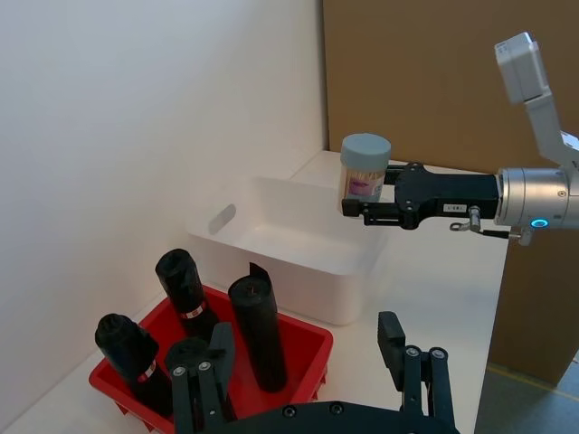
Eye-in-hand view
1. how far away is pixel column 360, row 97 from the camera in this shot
Maybe 36.7 inches.
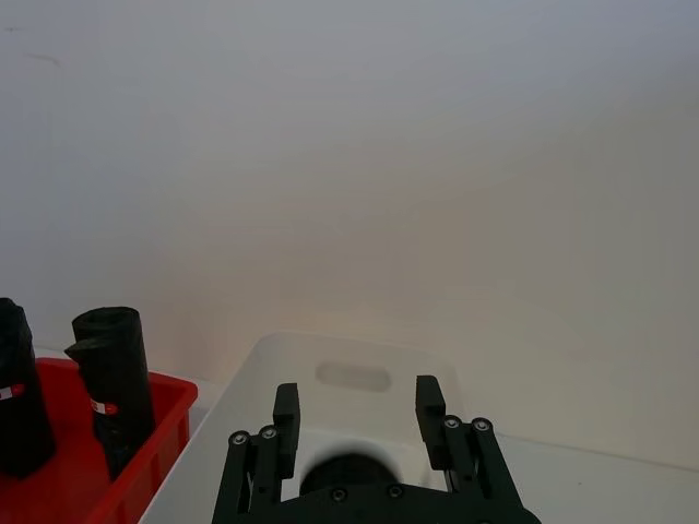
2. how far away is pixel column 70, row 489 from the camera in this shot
Maybe 14.6 inches.
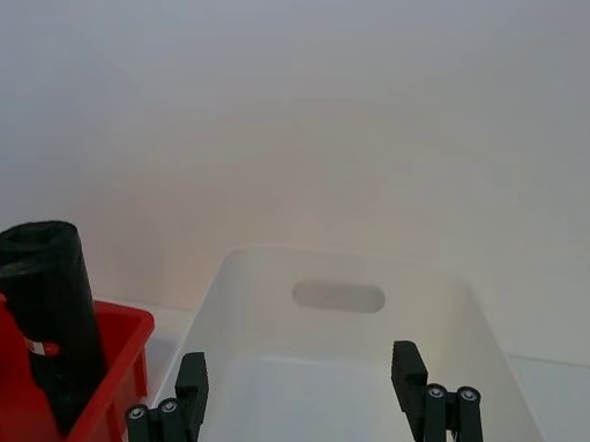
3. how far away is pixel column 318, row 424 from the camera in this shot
Maybe 13.8 inches.
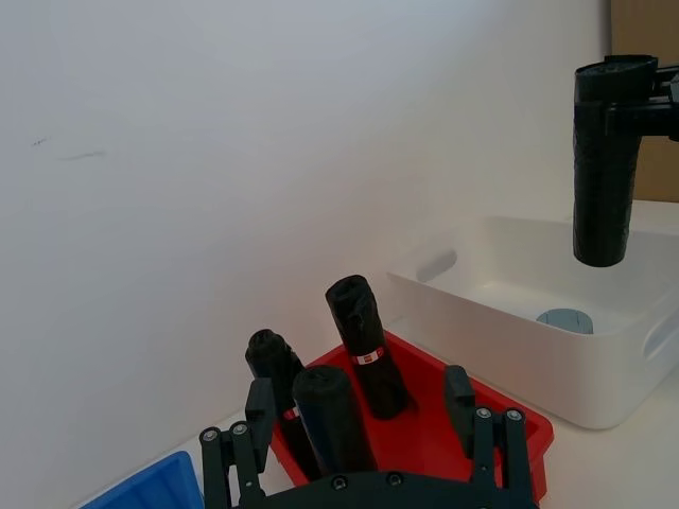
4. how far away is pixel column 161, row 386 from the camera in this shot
Maybe 19.0 inches.
